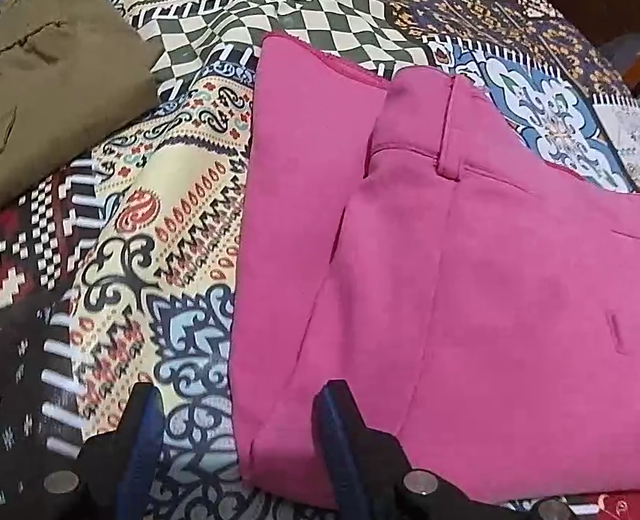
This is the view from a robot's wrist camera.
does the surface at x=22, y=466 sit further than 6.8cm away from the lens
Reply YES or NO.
YES
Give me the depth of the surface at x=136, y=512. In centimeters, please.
7.5
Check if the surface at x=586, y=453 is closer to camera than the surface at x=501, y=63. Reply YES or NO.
YES
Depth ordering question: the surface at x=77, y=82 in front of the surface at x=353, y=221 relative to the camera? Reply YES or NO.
NO
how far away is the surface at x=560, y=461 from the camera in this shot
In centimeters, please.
11.7
